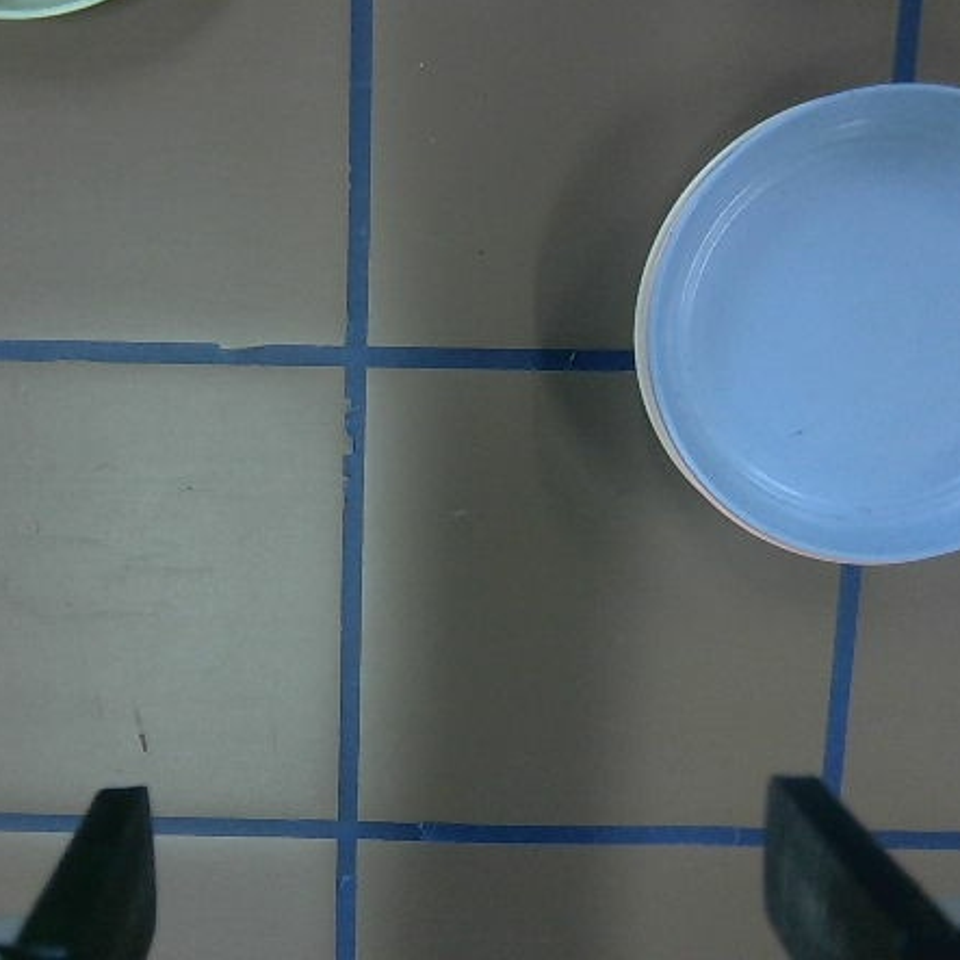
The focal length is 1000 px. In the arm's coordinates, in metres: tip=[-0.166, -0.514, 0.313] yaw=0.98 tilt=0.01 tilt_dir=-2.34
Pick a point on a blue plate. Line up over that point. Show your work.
Blue plate: at (848, 343)
Where the gripper would land: (410, 488)
Offset right in the picture ≈ 0.201 m
Offset up in the picture ≈ 0.064 m
Picture right, in the arm's axes = (cos(yaw), sin(yaw)) = (cos(0.98), sin(0.98)) = (0.557, 0.830)
Picture up, in the arm's axes = (-sin(yaw), cos(yaw)) = (-0.830, 0.557)
Move = offset right × picture right + offset up × picture up = 0.201 × (0.557, 0.830) + 0.064 × (-0.830, 0.557) = (0.059, 0.202) m
Target = tip + move = (-0.166, -0.514) + (0.059, 0.202) = (-0.107, -0.312) m
Length of the move = √(0.059² + 0.202²) = 0.210 m
Lined up before the move (within 0.02 m)? 0.210 ≥ 0.02, so no
